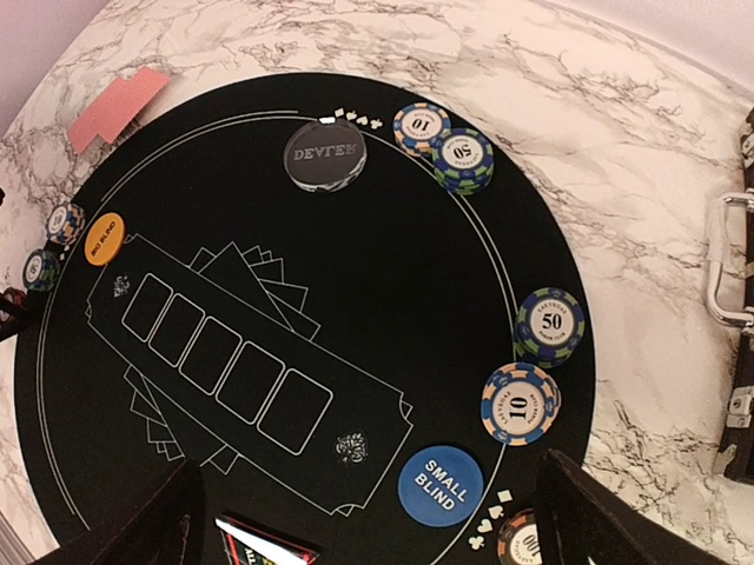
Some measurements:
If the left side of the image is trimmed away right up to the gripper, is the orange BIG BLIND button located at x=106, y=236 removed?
yes
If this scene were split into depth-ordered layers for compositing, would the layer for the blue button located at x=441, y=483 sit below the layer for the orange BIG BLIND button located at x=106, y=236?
no
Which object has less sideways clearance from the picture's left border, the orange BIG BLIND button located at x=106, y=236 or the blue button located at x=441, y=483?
the orange BIG BLIND button
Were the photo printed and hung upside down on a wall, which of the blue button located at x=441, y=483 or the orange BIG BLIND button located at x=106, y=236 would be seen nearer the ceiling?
the blue button
